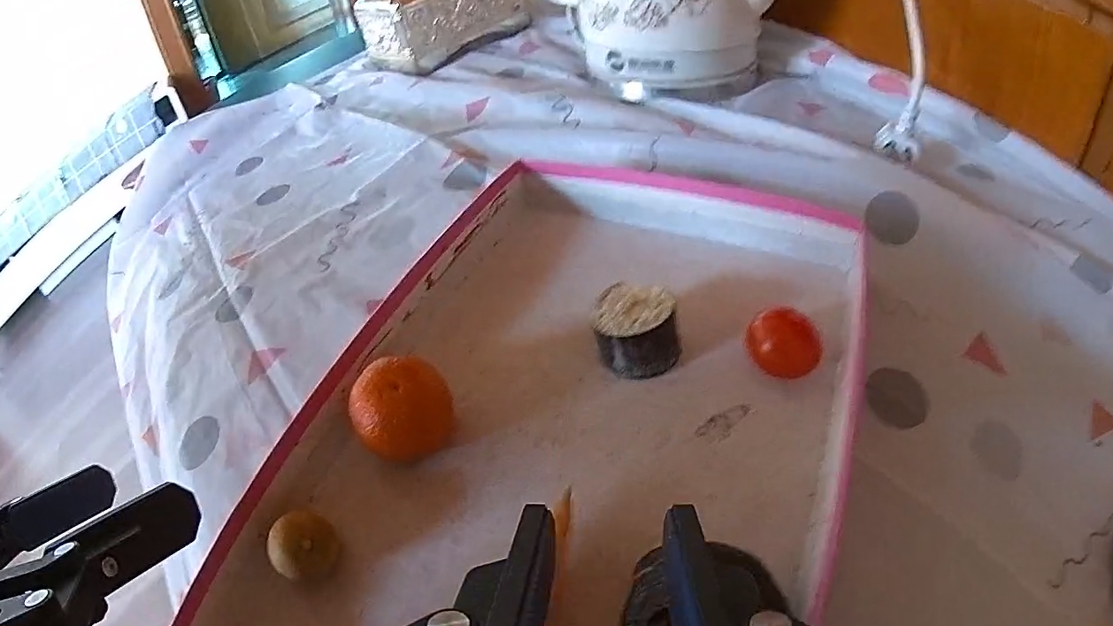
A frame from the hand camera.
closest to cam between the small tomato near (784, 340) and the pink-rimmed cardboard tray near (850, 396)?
It looks like the pink-rimmed cardboard tray is nearer.

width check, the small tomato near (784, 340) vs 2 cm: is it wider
Yes

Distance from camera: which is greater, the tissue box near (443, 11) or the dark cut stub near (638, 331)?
The tissue box lies farther out.

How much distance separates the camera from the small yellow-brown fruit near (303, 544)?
Depth: 15.9 cm.

